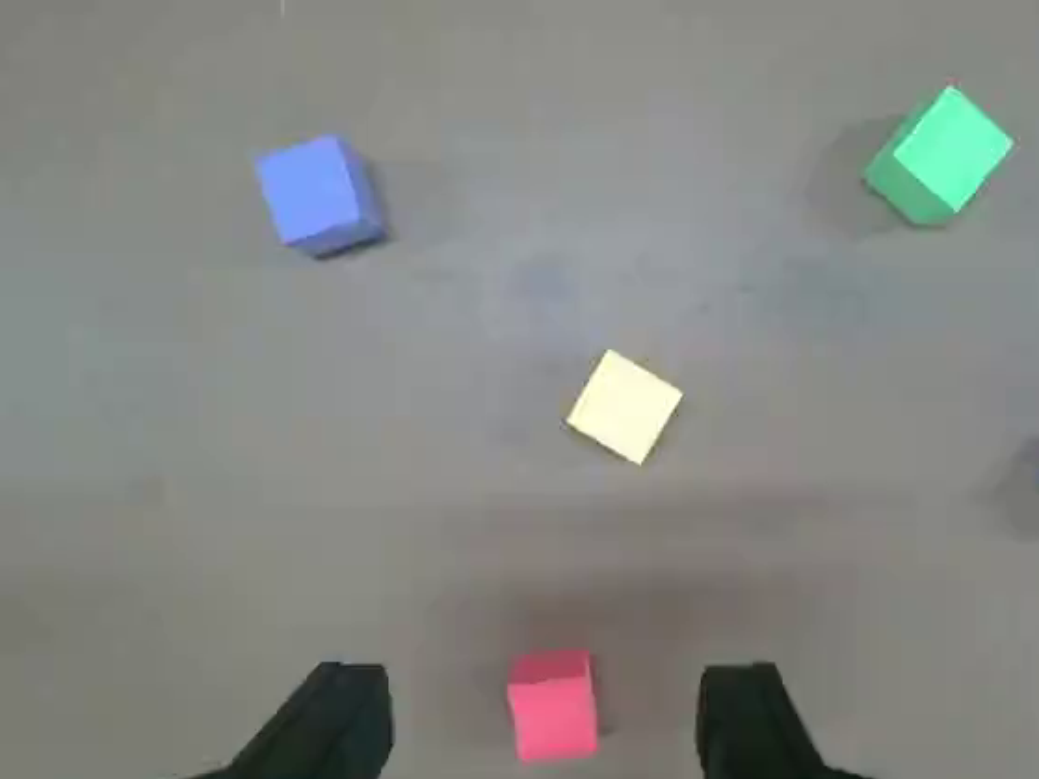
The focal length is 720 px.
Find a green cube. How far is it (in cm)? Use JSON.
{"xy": [943, 153], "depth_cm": 49.6}
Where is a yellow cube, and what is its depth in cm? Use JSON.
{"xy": [623, 408], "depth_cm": 50.3}
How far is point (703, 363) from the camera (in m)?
0.564
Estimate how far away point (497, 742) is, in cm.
59.7
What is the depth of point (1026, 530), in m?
0.584
